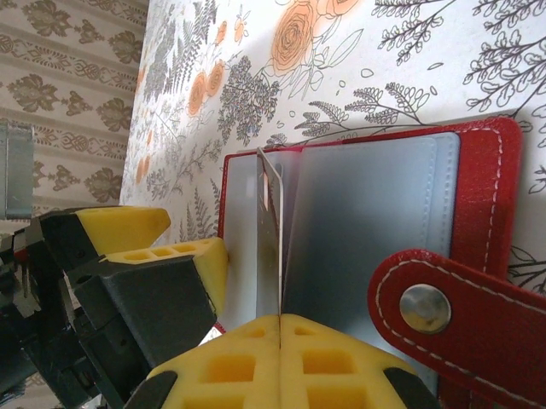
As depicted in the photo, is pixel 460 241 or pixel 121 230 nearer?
pixel 460 241

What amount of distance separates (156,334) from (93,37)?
2.260ft

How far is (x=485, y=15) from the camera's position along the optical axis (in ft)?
0.302

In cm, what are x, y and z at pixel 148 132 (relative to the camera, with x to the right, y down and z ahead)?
(-17.3, -9.8, 45.4)

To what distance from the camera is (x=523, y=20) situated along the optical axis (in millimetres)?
84

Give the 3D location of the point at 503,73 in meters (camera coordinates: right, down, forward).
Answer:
(0.060, -0.034, 0.086)

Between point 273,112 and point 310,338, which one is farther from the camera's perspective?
point 273,112

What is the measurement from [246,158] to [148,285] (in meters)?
0.080

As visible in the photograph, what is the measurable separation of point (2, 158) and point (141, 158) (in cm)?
35.2

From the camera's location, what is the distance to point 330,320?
4.31 inches

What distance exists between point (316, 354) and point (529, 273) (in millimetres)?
52

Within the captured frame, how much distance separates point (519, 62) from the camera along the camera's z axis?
0.083m

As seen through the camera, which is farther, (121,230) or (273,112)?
(121,230)

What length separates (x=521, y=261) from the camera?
7.7 cm

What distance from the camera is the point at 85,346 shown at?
0.421 feet

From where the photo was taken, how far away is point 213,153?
247mm

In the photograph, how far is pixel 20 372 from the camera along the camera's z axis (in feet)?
0.506

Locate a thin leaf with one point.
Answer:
(271, 221)
